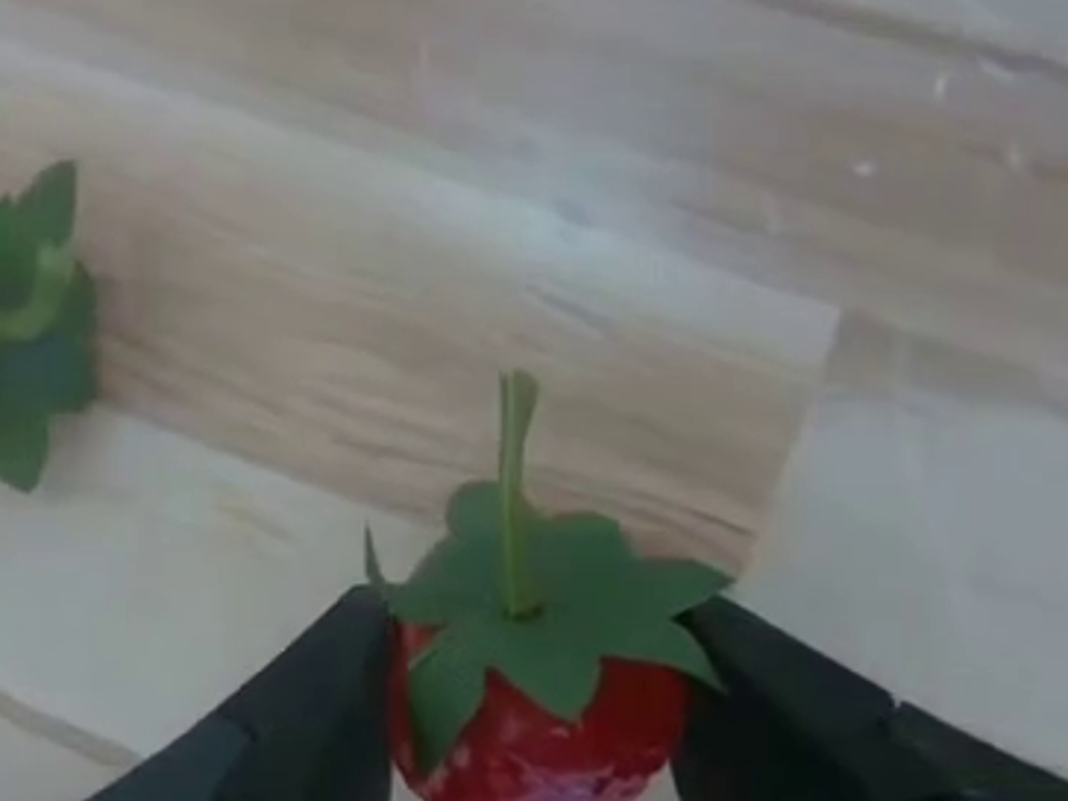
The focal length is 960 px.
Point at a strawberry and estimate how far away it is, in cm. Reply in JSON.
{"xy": [544, 655], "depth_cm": 9.0}
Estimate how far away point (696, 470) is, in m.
0.12
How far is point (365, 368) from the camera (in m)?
0.13
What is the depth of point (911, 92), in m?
0.12
